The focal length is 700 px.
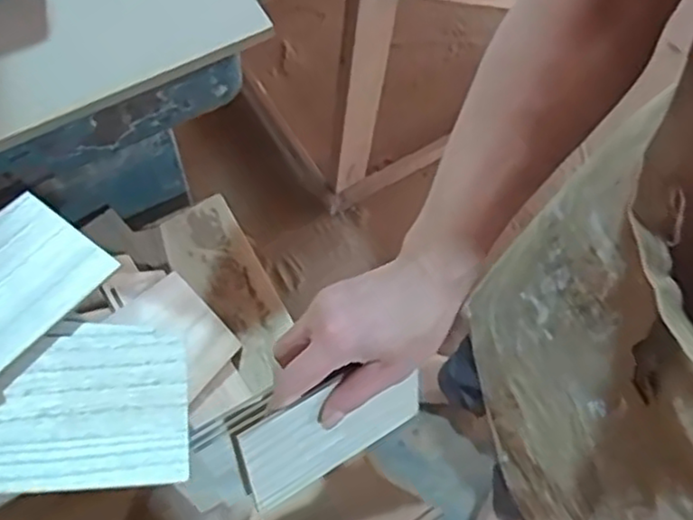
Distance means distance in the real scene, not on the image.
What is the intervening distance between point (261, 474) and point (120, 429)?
0.404ft

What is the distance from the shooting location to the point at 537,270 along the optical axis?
0.761 m

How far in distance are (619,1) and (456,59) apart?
1314mm

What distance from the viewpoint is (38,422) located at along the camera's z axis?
427mm

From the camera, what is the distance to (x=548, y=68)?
1.418 ft

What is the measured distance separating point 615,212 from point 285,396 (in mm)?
327

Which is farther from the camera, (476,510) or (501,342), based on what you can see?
(476,510)

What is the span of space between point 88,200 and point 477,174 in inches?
17.12

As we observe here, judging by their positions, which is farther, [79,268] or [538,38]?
[79,268]

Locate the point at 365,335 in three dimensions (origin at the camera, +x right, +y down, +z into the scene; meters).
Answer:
(0.012, 0.052, 0.485)

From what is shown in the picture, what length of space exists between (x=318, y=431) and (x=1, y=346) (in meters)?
0.234

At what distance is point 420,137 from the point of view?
1648 mm

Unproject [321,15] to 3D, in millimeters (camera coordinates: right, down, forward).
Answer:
(-51, -482, 1374)

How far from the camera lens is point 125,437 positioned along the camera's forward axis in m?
0.438

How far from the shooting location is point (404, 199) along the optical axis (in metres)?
1.461

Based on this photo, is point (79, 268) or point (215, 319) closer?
point (79, 268)

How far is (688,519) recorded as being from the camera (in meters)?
0.625

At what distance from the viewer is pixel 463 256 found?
0.481m

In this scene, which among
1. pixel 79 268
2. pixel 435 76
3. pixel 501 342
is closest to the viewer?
pixel 79 268

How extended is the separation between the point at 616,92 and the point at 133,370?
0.361 meters

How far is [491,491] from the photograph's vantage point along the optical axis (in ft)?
4.072

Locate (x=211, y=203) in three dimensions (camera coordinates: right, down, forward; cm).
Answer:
(-14.4, -6.0, 73.7)

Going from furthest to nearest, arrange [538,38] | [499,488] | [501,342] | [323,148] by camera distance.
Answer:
[323,148], [499,488], [501,342], [538,38]
